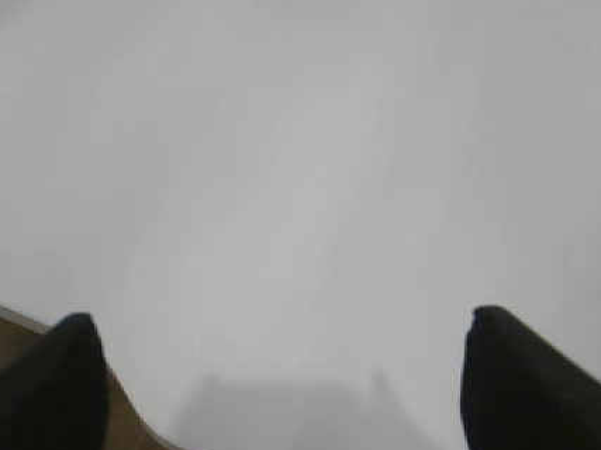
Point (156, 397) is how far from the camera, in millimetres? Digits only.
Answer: 285
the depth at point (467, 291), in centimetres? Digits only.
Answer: 31.6
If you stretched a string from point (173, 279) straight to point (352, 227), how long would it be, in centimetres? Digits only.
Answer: 8.8
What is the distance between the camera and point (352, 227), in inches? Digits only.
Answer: 13.1
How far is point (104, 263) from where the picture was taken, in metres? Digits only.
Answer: 0.315
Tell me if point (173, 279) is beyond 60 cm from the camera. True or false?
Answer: False.
